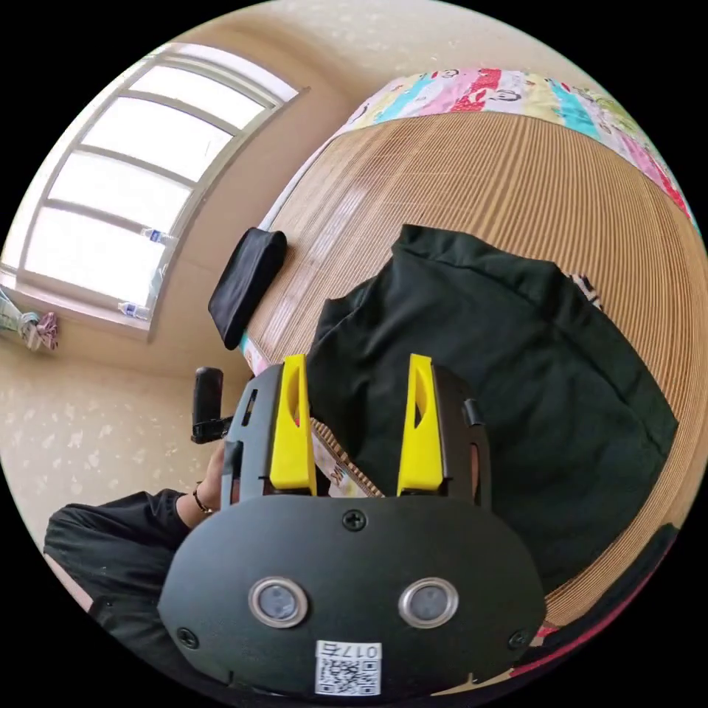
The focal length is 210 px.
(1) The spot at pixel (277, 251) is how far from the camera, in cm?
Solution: 53.1 centimeters
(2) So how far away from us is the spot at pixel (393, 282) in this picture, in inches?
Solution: 11.8 inches
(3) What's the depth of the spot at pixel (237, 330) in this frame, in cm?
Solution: 59.4 centimeters
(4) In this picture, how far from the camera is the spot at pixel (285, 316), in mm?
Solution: 484 millimeters
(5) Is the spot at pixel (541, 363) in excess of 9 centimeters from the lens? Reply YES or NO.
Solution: YES
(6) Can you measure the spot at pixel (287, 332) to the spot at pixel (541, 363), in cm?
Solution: 46.9 centimeters
